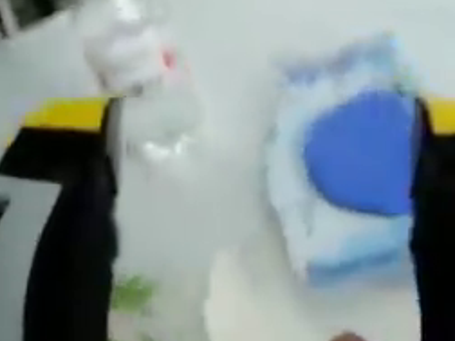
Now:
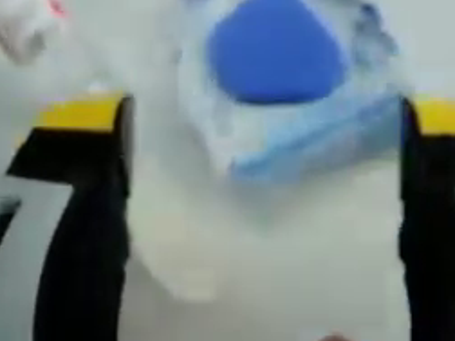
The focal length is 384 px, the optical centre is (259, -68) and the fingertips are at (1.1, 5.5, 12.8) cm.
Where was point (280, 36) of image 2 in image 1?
[376, 145]
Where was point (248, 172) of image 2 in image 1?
[325, 277]
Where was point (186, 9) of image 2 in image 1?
[289, 90]
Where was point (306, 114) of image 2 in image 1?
[387, 231]
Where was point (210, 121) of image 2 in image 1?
[295, 215]
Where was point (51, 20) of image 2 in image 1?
[157, 73]
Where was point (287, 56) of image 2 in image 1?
[382, 170]
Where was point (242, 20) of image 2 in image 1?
[344, 119]
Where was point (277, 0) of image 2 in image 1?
[380, 108]
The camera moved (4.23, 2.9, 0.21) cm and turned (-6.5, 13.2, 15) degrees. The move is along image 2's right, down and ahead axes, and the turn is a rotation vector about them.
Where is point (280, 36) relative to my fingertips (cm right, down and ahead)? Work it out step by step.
Match in image 1: (376, 145)
Lens distortion: too large to triangulate
Depth by eye ≈ 23.6 cm
Right of the camera ≈ 1.4 cm
Down from the camera ≈ 6.6 cm
From the fingertips = (right, down, depth) - fingertips = (1.4, 6.6, 23.6) - (1.1, 5.5, 12.8) = (0.3, 1.1, 10.8) cm
Between the fingers? no
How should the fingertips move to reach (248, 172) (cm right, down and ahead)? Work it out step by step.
Match in image 1: (325, 277)
Lens distortion: too large to triangulate
Depth by eye ≈ 15.5 cm
Right of the camera ≈ -0.5 cm
Down from the camera ≈ 11.3 cm
From the fingertips = (right, down, depth) - fingertips = (-0.5, 11.3, 15.5) - (1.1, 5.5, 12.8) = (-1.6, 5.8, 2.7) cm
Between the fingers? no
